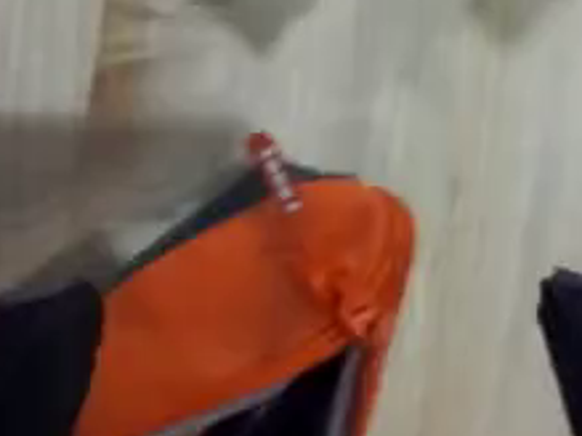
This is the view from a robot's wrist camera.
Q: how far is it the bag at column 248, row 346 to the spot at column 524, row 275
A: ~17.0 centimetres
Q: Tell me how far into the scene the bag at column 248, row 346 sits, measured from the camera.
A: ~27.1 centimetres
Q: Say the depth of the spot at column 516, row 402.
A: ~40.6 centimetres
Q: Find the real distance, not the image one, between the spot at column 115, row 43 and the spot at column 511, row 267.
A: ~18.1 centimetres
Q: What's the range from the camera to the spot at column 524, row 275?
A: ~40.1 centimetres
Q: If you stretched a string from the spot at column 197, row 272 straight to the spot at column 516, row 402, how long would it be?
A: ~17.4 centimetres
